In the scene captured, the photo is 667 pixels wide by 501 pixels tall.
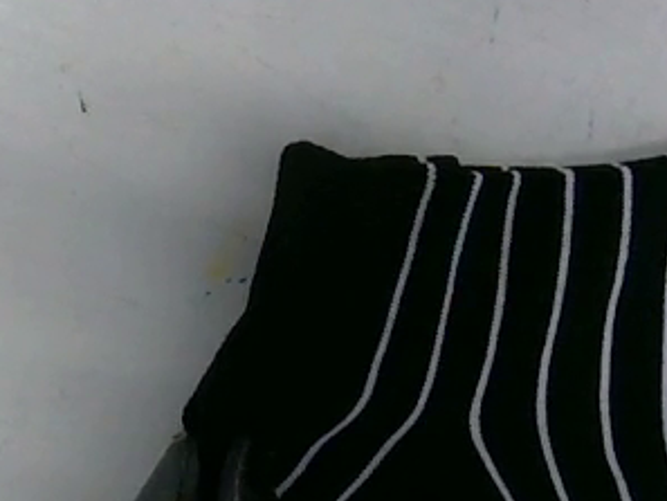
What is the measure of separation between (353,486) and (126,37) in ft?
0.266

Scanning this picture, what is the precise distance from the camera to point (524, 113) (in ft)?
0.505

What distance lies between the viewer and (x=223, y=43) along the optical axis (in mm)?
136

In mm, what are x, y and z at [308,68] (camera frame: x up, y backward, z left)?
(28, -141, 4)

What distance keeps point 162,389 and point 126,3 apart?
6.0 centimetres

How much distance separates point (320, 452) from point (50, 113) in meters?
0.069

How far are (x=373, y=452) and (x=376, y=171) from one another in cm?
4.7

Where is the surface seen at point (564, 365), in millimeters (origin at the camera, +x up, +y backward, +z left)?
(-20, -159, -41)

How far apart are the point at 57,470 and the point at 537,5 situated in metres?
0.109

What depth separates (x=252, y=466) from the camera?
131mm

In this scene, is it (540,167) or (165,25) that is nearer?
(165,25)

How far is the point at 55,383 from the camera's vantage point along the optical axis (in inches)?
5.39

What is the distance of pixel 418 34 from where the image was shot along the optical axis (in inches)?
5.73

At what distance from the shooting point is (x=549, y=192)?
15.4 centimetres

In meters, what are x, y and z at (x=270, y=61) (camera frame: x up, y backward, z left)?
(0.028, -0.139, 0.010)

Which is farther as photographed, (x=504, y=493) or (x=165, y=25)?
(x=504, y=493)

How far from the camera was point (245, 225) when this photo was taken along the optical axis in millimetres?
142

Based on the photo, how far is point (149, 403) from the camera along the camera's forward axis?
143 millimetres

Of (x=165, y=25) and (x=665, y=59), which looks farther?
(x=665, y=59)

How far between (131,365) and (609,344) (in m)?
0.085

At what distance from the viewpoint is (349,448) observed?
0.148 m
